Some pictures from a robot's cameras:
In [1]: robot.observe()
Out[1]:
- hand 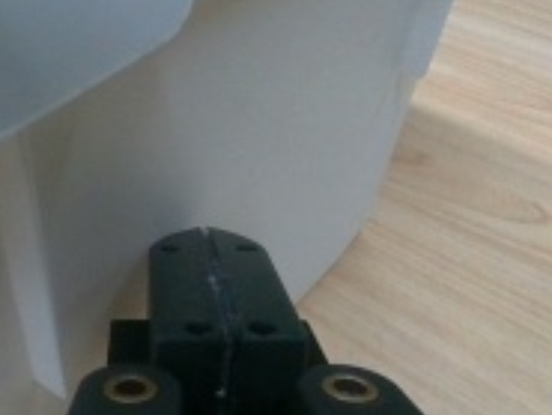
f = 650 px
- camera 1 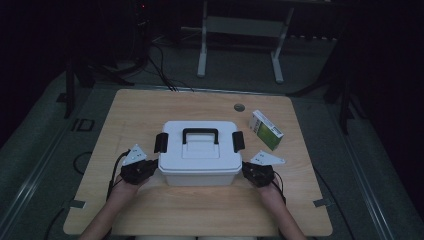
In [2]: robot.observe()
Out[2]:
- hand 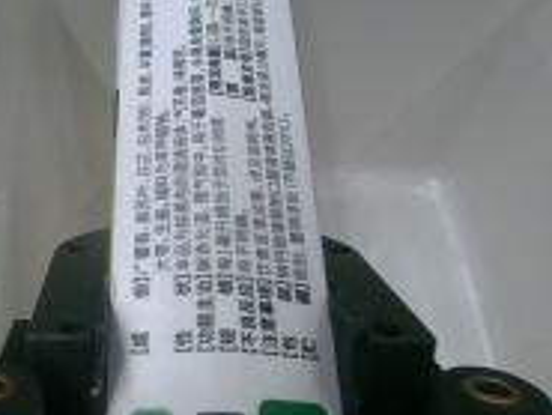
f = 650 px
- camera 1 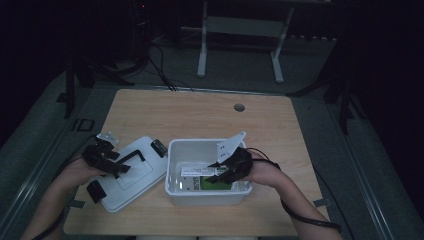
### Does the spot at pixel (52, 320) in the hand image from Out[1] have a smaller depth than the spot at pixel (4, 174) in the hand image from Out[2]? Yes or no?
Yes

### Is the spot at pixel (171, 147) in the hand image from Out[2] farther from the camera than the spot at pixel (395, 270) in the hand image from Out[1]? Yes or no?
No

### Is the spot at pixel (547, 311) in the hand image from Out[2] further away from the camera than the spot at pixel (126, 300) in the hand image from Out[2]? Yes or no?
Yes

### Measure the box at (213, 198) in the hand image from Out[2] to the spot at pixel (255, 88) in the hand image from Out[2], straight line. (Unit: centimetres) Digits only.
2.1

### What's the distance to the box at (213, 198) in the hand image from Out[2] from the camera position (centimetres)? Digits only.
9.0

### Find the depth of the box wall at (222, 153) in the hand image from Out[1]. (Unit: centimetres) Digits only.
10.1

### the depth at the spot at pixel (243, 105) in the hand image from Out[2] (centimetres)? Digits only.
9.9

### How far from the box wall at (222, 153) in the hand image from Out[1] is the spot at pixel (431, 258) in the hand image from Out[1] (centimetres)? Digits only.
12.2

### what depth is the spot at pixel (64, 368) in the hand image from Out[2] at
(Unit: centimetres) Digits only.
7.1

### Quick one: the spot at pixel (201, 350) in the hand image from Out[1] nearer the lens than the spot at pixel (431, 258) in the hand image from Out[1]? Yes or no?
Yes

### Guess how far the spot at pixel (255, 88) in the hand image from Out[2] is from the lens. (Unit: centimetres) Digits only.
10.2

